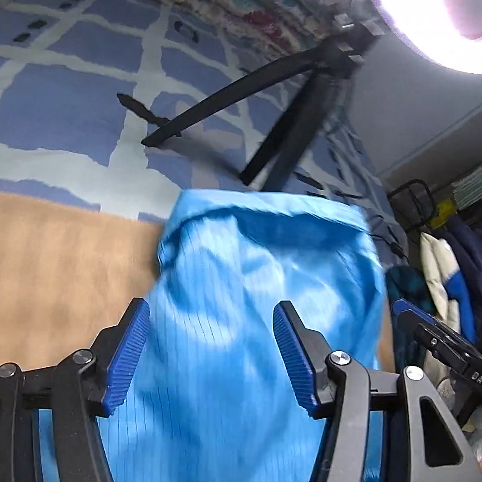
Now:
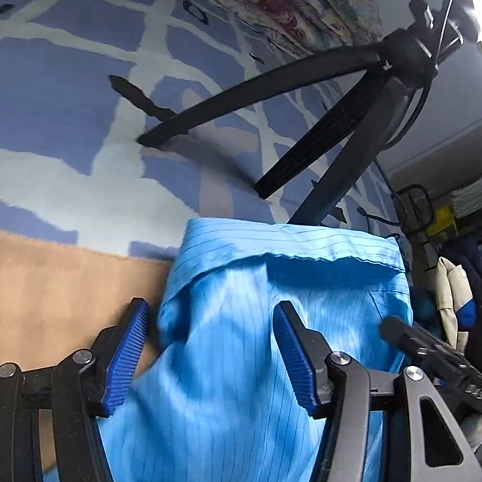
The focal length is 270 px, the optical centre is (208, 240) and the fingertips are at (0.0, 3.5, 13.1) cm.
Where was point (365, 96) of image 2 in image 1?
[305, 91]
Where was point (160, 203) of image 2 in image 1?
[161, 186]
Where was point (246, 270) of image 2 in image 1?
[220, 221]
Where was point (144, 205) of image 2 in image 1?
[148, 187]
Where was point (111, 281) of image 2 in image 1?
[124, 236]
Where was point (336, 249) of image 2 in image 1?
[293, 207]
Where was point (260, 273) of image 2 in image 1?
[232, 225]
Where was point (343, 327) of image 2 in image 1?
[318, 283]
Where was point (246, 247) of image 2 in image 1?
[219, 203]
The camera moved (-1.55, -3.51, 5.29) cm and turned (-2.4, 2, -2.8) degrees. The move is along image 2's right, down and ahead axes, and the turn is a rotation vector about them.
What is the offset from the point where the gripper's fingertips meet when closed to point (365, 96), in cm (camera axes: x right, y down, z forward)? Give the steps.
In image 1: (305, 91)
Lens distortion: too large to triangulate
Estimated depth ≈ 14.0 cm
Right of the camera ≈ 10.6 cm
Down from the camera ≈ -9.7 cm
From the fingertips = (right, down, depth) − fingertips = (10.6, -9.7, 14.0) − (0.0, 3.5, 13.1) = (10.6, -13.2, 0.9) cm
Would the fingertips close on that exact spot? no
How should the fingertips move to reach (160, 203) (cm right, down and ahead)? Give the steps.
In image 1: (161, 186)
Lens distortion: small
Without the rotation = (161, 186) rotated by (2.4, -2, 2.8) degrees = (154, 171)
Parallax in y = 171 − 203 = -32 px
Pixels from centre = 171 − 240 = -69 px
Depth = (focal length × move down − pixels from centre × move ahead) ÷ parallax = (270 × (-3.51) − (-69) × 5.29) ÷ (-32) = (-947.7 − (-365.01)) ÷ (-32) = -582.69 ÷ (-32) = 18.2 cm
Right of the camera = (x − centre x) × depth ÷ focal length = (160 − 208) × 18.2 ÷ 270 = -3.2 cm
Down from the camera = (y − centre y) × depth ÷ focal length = (203 − 240) × 18.2 ÷ 270 = -2.5 cm
From the fingertips = (right, down, depth) − fingertips = (-3.2, -2.5, 18.2) − (0.0, 3.5, 13.1) = (-3.2, -6.0, 5.1) cm
Would the fingertips close on that exact spot? no
